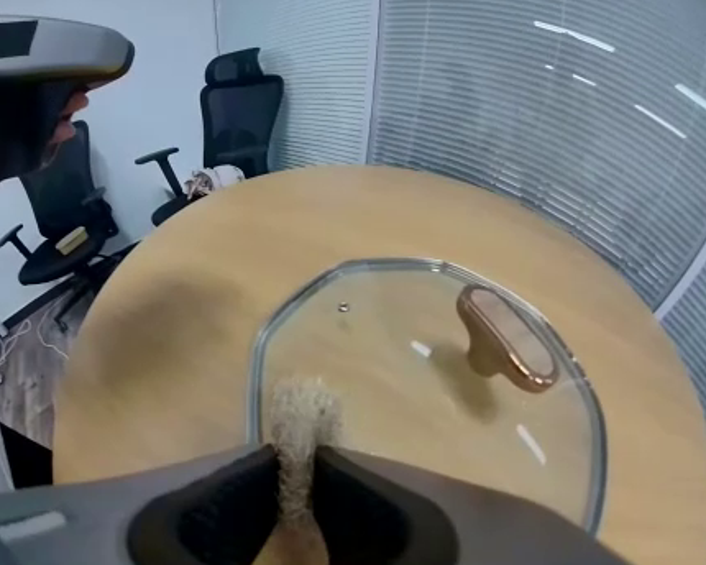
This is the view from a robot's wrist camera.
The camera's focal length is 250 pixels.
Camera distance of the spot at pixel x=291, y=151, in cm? About 124.7 cm
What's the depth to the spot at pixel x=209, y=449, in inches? About 4.4 in
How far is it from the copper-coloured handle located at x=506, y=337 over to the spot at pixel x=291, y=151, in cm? About 138.9 cm
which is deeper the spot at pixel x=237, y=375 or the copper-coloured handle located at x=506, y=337 The spot at pixel x=237, y=375
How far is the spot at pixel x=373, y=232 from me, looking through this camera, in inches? About 14.1 in
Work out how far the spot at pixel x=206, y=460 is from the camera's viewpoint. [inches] About 2.5 in
